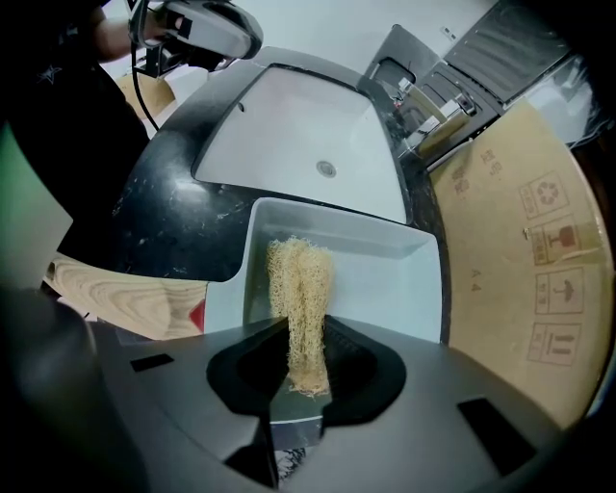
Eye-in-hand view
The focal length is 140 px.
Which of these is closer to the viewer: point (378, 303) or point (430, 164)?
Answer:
Point (378, 303).
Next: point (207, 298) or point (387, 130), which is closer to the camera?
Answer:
Point (207, 298).
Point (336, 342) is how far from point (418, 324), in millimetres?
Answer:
Approximately 128 mm.
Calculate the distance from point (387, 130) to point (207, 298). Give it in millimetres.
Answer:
Approximately 436 mm.
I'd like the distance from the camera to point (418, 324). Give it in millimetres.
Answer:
Approximately 136 mm.
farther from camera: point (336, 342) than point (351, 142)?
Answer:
No.
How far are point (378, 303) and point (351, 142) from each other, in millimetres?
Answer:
Approximately 291 mm.
